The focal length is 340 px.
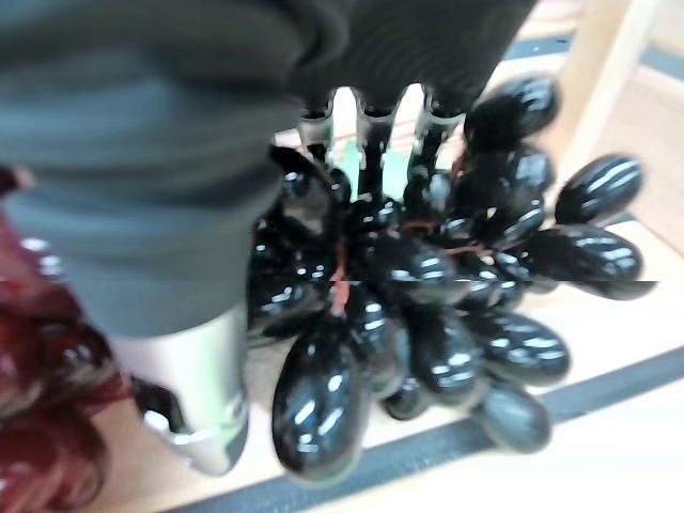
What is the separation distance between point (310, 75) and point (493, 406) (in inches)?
4.02

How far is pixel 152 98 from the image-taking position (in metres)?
0.039

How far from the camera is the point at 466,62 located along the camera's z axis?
0.068 metres

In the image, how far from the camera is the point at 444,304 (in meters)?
0.089

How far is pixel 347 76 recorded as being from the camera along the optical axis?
0.219ft

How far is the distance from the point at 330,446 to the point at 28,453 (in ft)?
0.236

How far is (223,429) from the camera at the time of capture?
0.075 meters

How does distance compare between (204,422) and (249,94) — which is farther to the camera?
(204,422)

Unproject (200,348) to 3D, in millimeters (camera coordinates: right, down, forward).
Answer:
(-23, 14, 63)

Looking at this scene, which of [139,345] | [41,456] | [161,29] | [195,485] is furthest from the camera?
[195,485]

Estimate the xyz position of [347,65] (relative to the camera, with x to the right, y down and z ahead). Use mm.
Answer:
(4, -39, 64)

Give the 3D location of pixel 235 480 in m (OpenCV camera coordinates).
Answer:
(-0.030, 0.069, 0.114)

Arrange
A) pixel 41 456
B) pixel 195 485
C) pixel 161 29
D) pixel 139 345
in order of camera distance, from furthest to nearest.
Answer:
pixel 195 485, pixel 41 456, pixel 139 345, pixel 161 29

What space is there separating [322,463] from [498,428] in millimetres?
60

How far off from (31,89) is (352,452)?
0.086 metres

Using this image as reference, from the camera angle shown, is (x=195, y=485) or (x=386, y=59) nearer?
(x=386, y=59)

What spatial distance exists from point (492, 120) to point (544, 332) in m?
0.067

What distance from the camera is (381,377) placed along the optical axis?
88 millimetres

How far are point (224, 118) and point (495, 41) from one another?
0.178 feet

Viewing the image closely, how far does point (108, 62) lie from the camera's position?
0.119 ft

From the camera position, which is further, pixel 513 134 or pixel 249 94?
pixel 513 134

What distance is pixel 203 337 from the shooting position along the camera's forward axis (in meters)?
0.062

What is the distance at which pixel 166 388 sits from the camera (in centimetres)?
6.5
